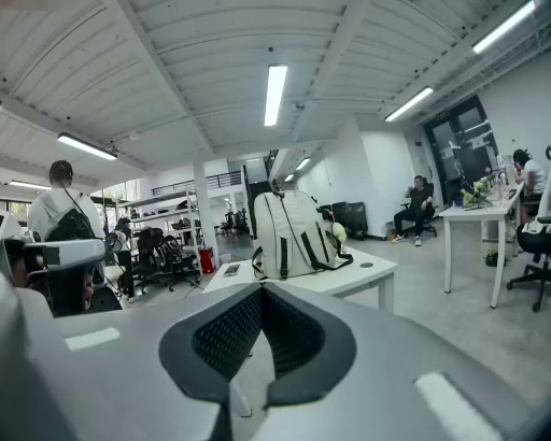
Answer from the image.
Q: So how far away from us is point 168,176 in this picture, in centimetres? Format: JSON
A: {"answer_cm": 381.9}
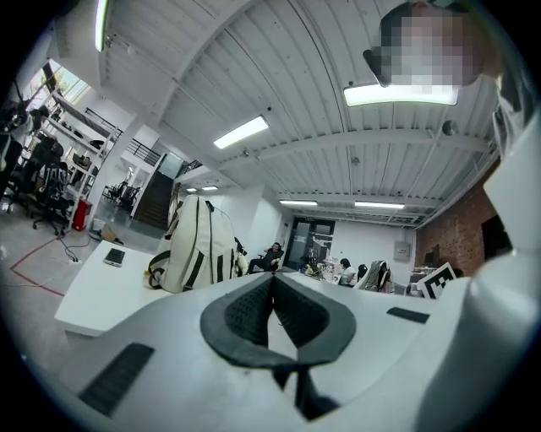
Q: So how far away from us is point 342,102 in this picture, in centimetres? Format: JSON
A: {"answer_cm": 114.2}
